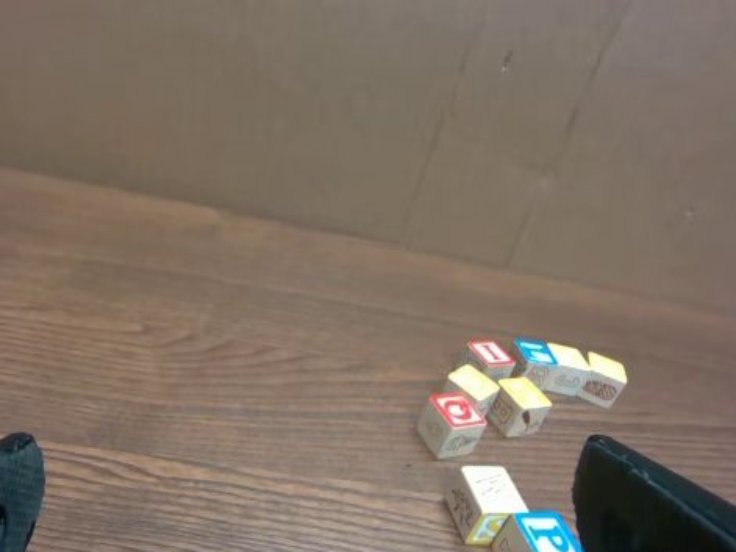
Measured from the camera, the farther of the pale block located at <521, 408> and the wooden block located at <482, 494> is the pale block.
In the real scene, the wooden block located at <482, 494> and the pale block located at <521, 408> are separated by 4 inches, point to point.
